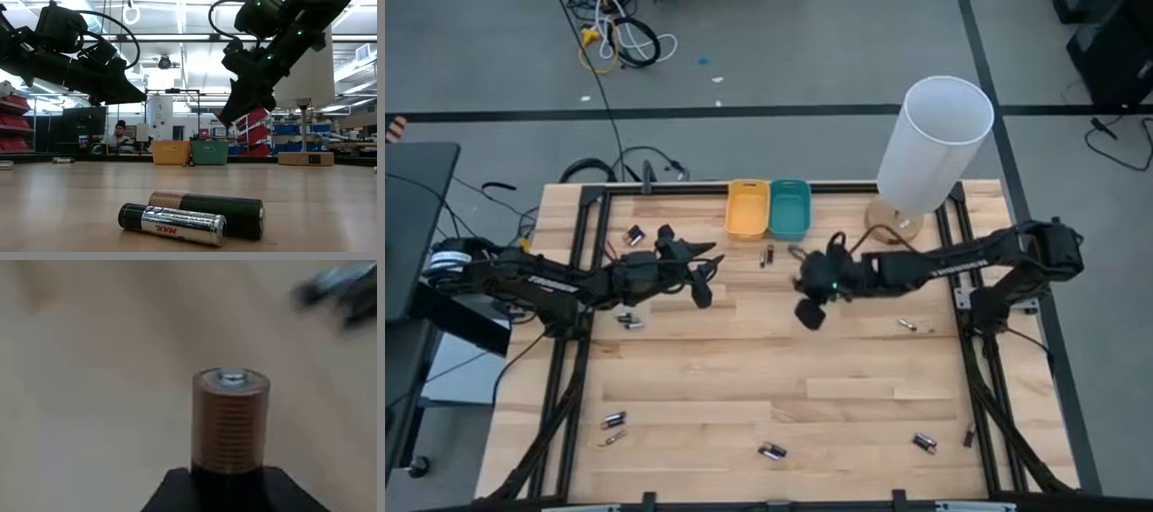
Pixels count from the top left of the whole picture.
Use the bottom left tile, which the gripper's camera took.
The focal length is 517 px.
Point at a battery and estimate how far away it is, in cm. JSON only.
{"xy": [229, 438], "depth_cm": 9.2}
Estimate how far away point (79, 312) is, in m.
0.240
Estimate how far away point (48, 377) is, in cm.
22.8
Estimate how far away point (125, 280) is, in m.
0.246
